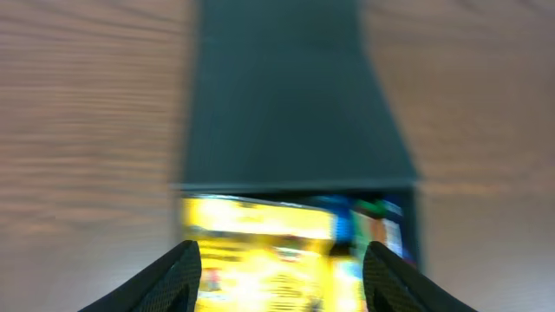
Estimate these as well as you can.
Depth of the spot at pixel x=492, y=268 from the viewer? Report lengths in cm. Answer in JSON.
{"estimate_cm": 32}
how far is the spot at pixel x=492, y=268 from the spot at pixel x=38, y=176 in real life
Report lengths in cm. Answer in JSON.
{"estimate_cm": 49}
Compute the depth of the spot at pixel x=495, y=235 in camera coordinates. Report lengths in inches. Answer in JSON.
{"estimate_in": 13}
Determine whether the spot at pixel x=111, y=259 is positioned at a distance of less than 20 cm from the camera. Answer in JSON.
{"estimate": false}
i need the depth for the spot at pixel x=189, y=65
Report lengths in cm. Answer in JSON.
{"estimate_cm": 30}
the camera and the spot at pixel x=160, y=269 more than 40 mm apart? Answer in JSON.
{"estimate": true}
